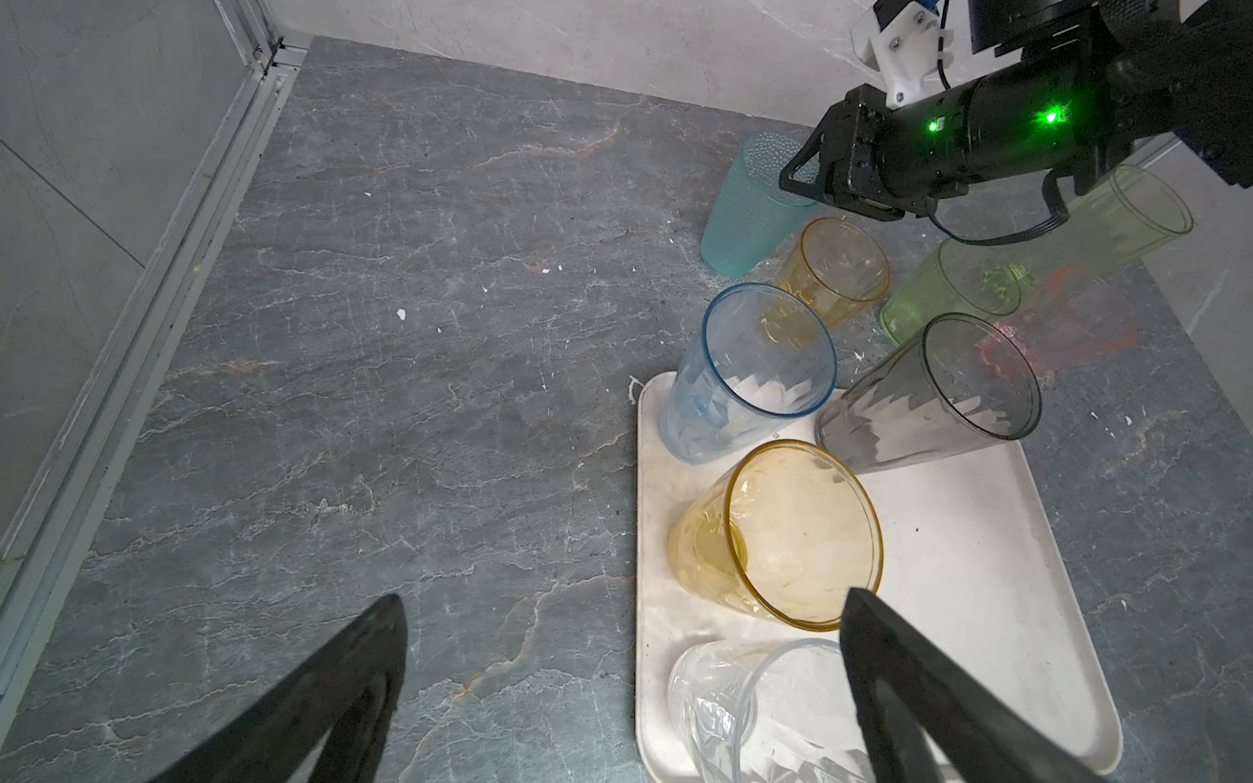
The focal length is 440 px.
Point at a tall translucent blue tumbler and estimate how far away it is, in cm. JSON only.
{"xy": [759, 213], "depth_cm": 37.7}
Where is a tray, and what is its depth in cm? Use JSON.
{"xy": [976, 580], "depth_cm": 37.1}
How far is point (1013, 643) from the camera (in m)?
0.355
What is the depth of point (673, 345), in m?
0.411
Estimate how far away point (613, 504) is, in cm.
34.1
